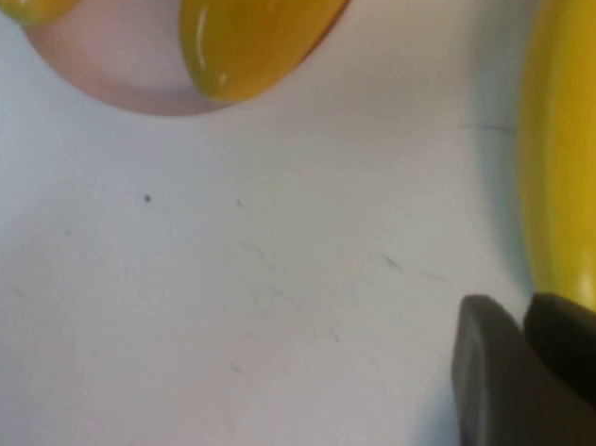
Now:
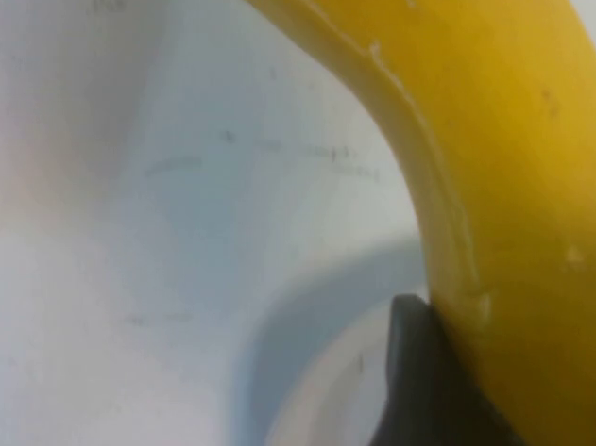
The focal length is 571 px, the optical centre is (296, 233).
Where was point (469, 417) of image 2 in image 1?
on the gripper
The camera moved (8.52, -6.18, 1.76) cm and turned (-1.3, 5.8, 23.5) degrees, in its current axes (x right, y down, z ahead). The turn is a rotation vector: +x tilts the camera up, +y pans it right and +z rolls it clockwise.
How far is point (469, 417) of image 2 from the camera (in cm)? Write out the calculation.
Match in image 1: it moves with the camera, so can't triangulate
Depth ≈ 7.2 cm
